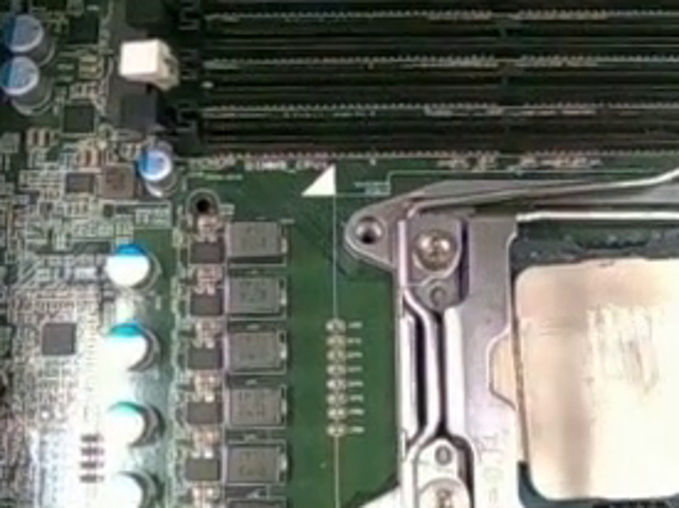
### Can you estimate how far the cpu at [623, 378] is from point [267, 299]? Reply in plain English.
It comes to 6.7 centimeters.

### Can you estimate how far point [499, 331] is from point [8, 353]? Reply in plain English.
It comes to 9.4 centimeters.

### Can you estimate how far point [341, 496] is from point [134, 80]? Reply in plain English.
It comes to 8.8 centimeters.

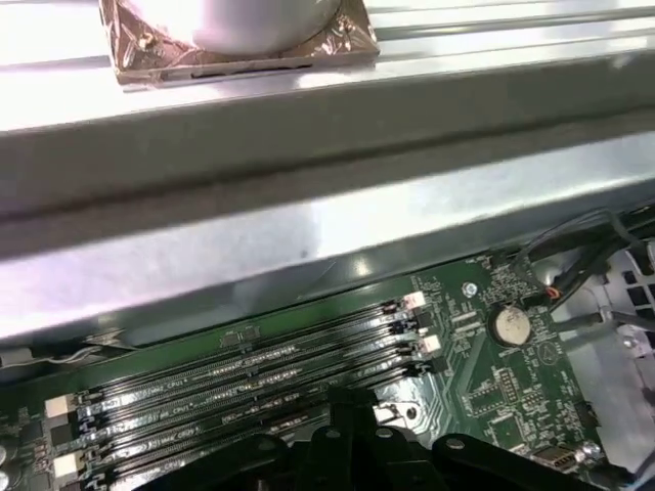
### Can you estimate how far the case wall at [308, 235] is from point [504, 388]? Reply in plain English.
It comes to 20.1 centimeters.

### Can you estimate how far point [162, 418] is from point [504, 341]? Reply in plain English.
It comes to 16.6 centimeters.

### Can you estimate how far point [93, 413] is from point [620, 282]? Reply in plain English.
It comes to 29.0 centimeters.

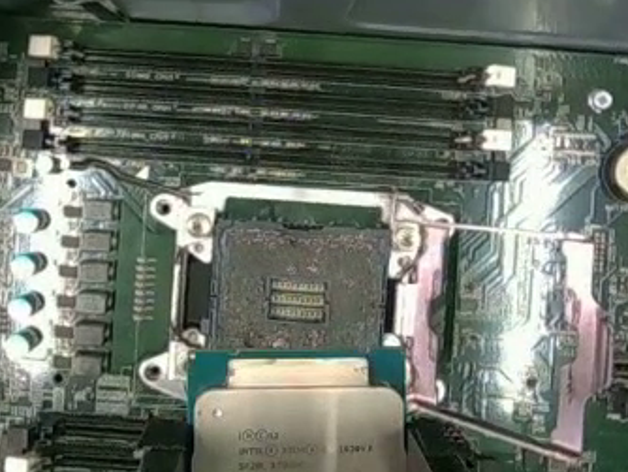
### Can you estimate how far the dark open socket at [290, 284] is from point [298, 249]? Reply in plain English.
It comes to 1.2 centimeters.

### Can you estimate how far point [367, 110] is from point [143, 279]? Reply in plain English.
It comes to 9.6 centimeters.

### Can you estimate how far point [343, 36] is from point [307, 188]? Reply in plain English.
It comes to 5.4 centimeters.

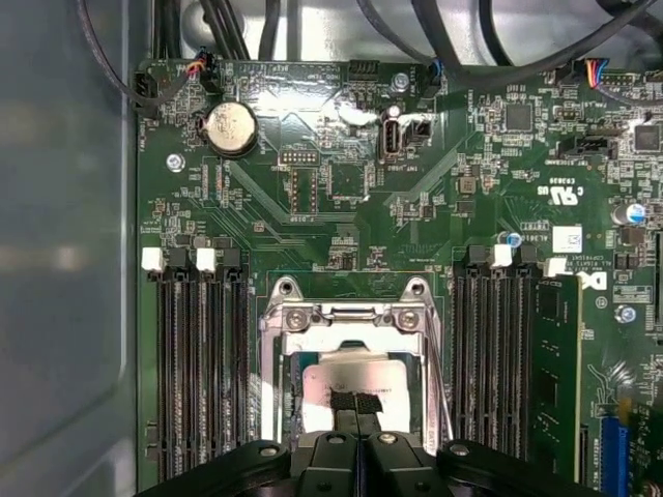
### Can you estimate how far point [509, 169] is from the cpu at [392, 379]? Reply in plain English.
It comes to 10.3 centimeters.

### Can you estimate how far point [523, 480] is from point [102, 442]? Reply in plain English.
It comes to 14.2 centimeters.

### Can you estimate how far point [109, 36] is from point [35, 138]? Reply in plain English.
It comes to 6.3 centimeters.

